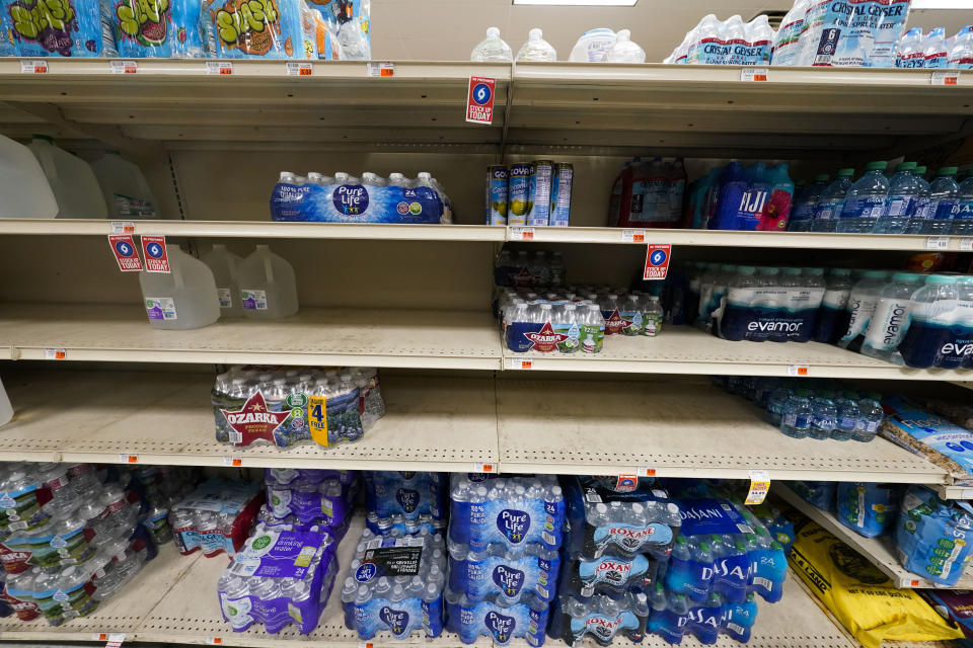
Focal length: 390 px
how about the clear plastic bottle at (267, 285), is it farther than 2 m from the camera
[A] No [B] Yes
[A] No
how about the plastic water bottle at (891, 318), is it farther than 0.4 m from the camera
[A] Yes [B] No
[A] Yes
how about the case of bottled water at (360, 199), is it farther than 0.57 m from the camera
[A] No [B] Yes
[B] Yes
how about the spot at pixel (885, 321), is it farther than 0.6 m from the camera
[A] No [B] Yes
[B] Yes
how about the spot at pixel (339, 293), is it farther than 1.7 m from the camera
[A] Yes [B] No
[B] No
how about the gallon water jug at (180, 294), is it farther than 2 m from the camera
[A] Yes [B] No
[B] No
